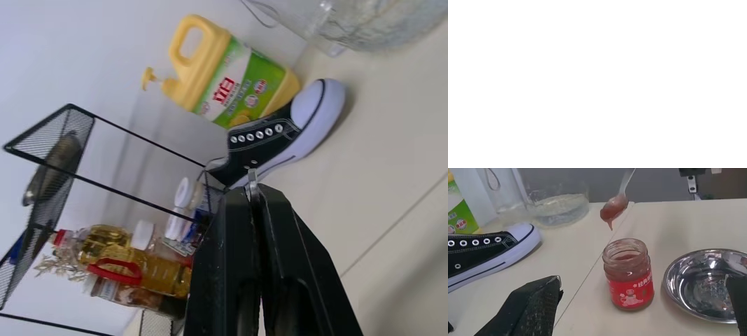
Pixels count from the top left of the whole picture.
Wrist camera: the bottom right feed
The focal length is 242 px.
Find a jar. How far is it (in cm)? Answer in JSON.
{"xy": [628, 274], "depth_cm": 25.9}
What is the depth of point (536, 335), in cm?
7.3
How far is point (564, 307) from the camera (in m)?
0.329
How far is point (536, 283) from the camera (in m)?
0.083
